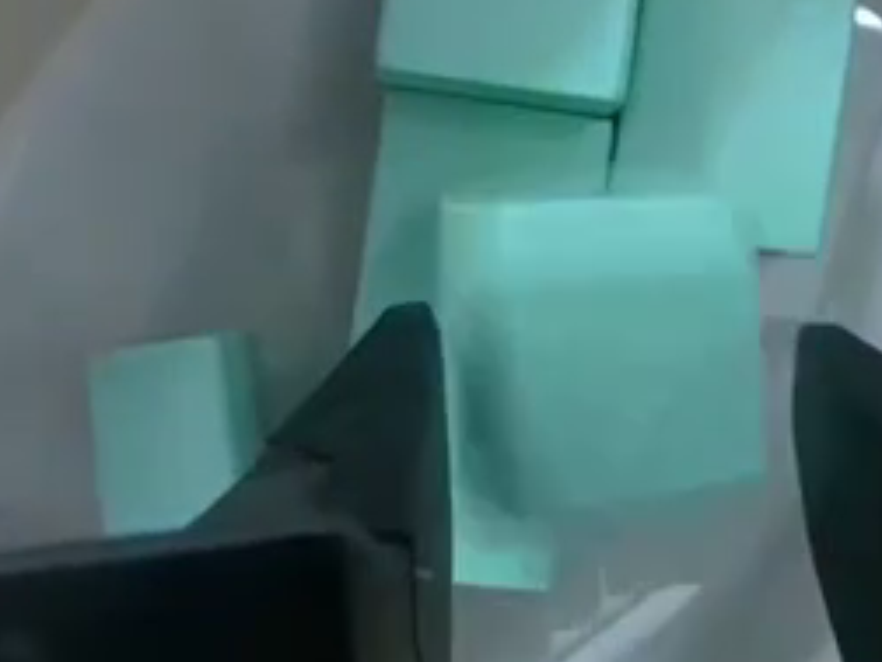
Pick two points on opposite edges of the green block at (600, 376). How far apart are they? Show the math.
Actual size ≈ 3.0 cm
Opposite edges: (597, 201), (604, 509)
Size in the image = √((604 - 597)² + (509 - 201)²) = 308 px
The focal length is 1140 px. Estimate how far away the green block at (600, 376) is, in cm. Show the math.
Distance from the camera = focal length · actual size / size in the image = 1140 · 3.0 / 308 = 11.1 cm
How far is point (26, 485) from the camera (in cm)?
14.9
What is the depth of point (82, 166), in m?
0.152
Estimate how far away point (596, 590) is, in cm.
15.9
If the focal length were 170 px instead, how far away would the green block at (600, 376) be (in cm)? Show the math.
Distance from the camera = focal length · actual size / size in the image = 170 · 3.0 / 308 = 1.7 cm
